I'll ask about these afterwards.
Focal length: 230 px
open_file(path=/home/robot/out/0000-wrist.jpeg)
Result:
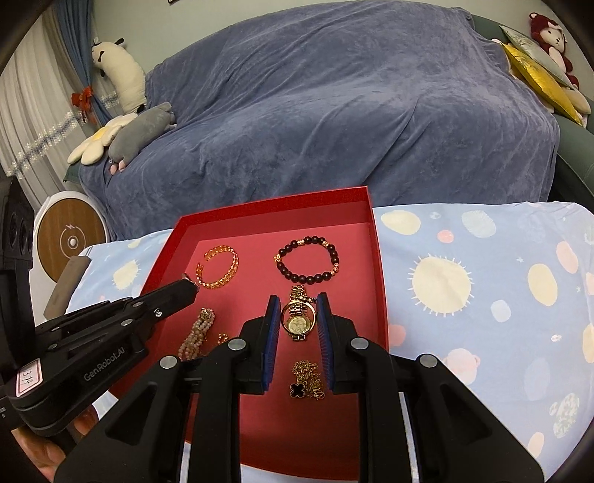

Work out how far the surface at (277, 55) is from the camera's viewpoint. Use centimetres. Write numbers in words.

seventy-six centimetres

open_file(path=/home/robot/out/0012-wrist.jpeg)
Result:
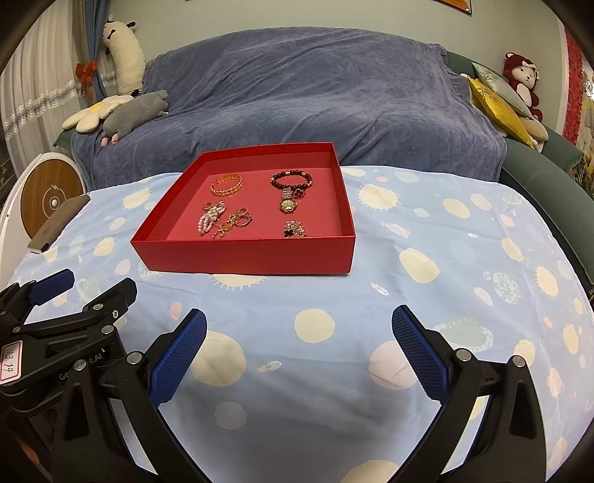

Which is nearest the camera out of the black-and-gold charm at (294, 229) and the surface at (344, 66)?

the black-and-gold charm at (294, 229)

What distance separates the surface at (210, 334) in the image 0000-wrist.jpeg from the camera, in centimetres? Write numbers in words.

twenty-one centimetres

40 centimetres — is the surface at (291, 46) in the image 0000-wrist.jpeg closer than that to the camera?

no

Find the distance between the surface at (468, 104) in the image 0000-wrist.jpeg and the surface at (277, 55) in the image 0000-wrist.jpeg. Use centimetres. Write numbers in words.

seventy-nine centimetres

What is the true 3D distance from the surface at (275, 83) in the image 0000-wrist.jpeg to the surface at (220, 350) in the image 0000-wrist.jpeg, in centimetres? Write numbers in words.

one hundred three centimetres

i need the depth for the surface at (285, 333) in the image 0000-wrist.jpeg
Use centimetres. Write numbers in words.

nineteen centimetres

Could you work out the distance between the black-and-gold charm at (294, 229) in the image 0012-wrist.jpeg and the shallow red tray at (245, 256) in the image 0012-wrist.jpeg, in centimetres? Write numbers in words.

eight centimetres

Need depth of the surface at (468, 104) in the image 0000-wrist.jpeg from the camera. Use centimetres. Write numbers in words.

forty-six centimetres

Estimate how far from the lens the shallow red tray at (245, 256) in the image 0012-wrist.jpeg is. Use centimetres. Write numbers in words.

twenty-one centimetres

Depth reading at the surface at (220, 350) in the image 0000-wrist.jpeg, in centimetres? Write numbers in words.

seven centimetres

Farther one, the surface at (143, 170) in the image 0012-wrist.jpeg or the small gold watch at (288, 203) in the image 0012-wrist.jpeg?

the surface at (143, 170) in the image 0012-wrist.jpeg

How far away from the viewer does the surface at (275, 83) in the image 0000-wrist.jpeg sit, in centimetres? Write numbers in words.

eighty-one centimetres

